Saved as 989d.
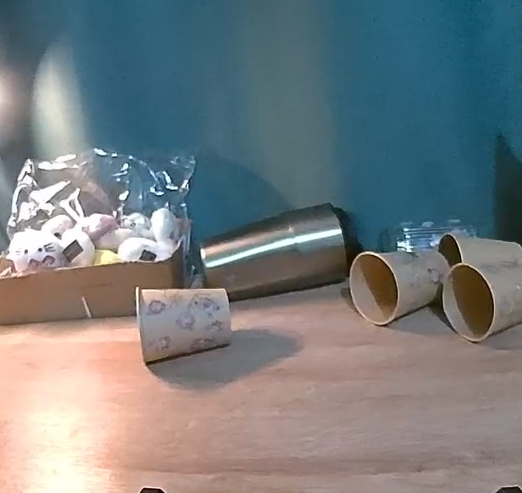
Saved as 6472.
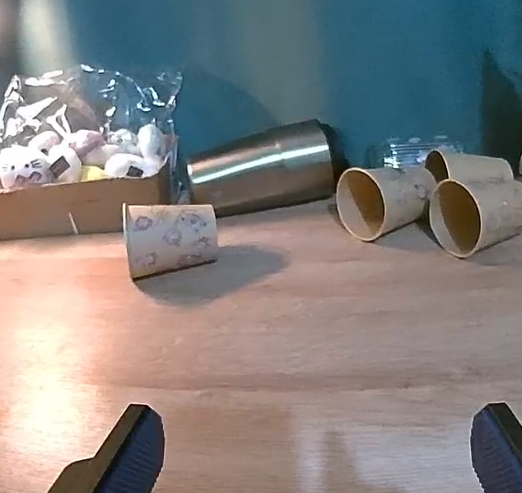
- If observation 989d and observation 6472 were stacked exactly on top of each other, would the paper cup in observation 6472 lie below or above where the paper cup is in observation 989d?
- above
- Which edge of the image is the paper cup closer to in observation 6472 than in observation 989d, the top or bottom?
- top
